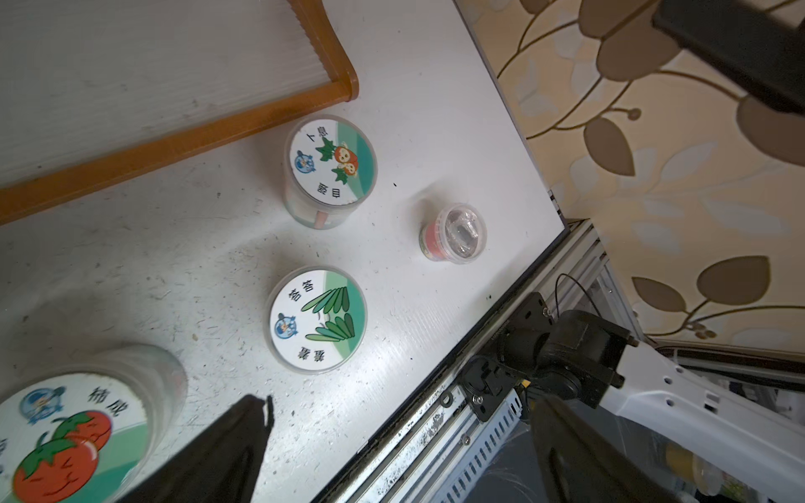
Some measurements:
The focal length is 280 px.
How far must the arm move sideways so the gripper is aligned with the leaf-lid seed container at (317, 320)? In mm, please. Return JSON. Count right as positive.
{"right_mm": -68}
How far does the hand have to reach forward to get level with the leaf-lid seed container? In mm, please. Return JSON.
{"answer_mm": 117}
